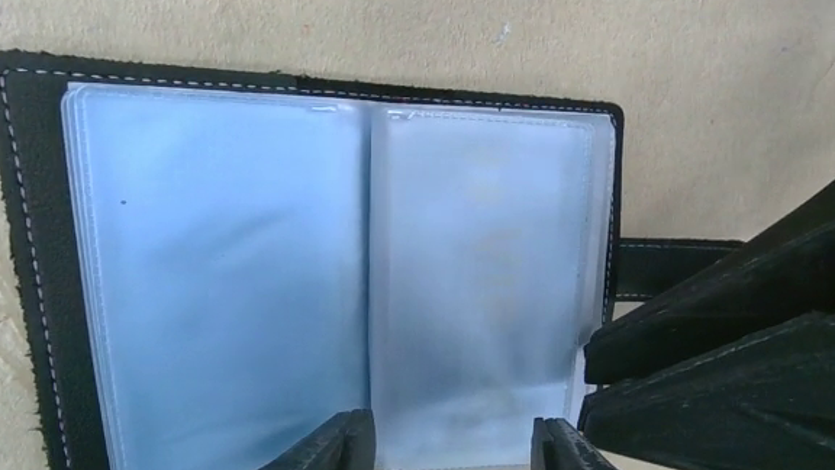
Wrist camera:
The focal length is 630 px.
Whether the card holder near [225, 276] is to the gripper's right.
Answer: No.
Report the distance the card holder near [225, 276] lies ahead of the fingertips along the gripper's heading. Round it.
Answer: 0.02 m.
